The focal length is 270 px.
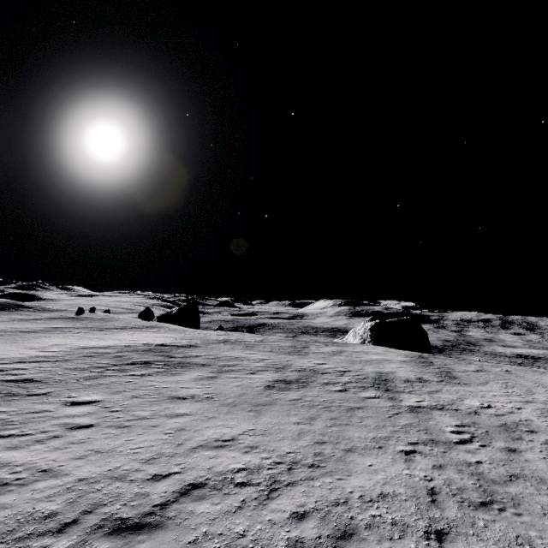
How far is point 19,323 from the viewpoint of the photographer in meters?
42.7

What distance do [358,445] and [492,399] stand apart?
13720 millimetres

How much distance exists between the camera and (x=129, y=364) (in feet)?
71.8

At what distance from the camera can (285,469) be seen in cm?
879

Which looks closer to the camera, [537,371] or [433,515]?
[433,515]

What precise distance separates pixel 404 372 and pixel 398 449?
1614 centimetres

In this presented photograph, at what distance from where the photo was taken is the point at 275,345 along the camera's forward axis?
121ft

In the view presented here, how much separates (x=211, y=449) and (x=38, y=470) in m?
5.01

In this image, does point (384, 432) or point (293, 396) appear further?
point (293, 396)

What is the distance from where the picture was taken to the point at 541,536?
21.8ft

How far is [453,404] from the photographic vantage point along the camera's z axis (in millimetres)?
16859

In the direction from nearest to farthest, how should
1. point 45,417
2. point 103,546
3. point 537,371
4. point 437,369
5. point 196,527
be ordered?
point 103,546 < point 196,527 < point 45,417 < point 437,369 < point 537,371

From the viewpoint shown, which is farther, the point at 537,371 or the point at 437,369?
the point at 537,371

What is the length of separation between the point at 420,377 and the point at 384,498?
745 inches

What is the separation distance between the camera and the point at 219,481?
26.1ft

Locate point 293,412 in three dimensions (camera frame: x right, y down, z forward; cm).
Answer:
(98, 707, 1400)

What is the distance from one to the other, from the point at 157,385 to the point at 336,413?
427 inches

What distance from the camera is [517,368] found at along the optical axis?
3006 centimetres

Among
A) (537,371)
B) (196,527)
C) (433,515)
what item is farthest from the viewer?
(537,371)

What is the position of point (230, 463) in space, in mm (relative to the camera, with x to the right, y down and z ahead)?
(-1412, 6192, 8945)

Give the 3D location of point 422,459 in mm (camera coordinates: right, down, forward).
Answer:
(5422, 6766, 10000)

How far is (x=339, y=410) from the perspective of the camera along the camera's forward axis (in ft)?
48.2

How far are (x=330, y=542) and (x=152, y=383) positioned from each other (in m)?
14.5
